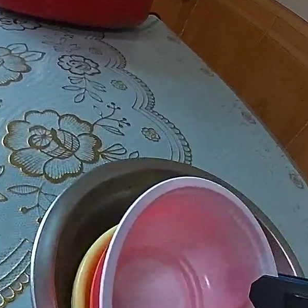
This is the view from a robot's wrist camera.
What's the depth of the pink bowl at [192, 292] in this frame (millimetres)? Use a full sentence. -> The pink bowl at [192, 292] appears at a camera distance of 169 millimetres.
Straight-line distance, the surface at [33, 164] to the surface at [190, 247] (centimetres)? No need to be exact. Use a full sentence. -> The vector from the surface at [33, 164] to the surface at [190, 247] has a length of 14 centimetres.
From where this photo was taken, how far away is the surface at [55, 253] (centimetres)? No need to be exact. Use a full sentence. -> The distance between the lens and the surface at [55, 253] is 13 centimetres.
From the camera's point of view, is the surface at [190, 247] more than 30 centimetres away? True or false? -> false
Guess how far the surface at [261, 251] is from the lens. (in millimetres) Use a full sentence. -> The surface at [261, 251] has a depth from the camera of 166 millimetres.
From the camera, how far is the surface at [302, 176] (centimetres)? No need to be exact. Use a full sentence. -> In this image, the depth of the surface at [302, 176] is roughly 44 centimetres.
